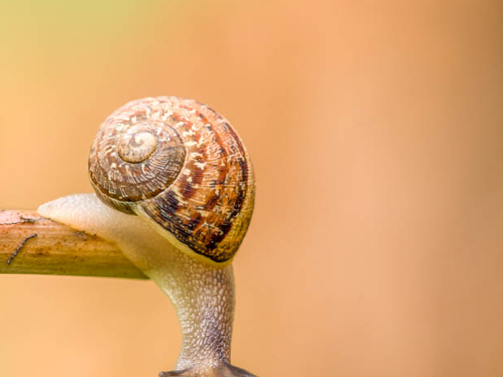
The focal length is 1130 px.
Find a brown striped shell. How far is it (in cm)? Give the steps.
Position in the image: (177, 171)
Opposite edges: (108, 116), (246, 229)
Apparent span = sqrt((246 - 108)^2 + (229 - 116)^2) = 178 px
Physical span: about 2.1 cm
Depth = focal length * physical span / apparent span = 1130 * 2.1 / 178 = 13.3 cm
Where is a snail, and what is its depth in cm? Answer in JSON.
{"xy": [177, 233], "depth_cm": 13.5}
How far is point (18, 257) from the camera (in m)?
0.116
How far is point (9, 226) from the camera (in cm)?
11.6
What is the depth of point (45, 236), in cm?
11.8
